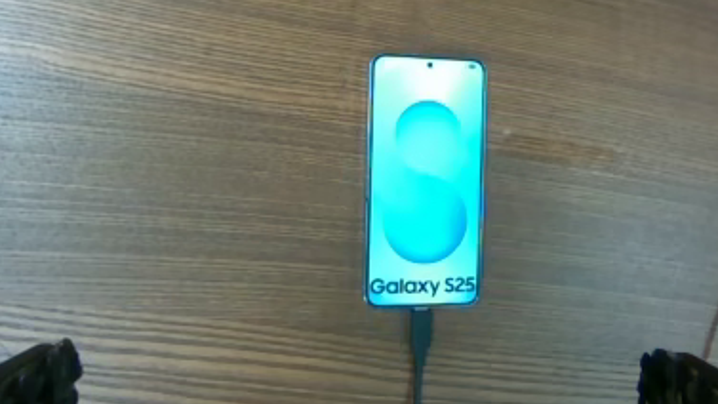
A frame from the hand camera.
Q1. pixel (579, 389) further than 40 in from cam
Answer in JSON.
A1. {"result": false}

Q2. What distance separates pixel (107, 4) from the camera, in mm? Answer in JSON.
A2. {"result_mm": 319}

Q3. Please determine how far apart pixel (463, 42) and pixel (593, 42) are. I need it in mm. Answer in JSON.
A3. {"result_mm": 88}

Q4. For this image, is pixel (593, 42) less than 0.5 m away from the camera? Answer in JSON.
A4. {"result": true}

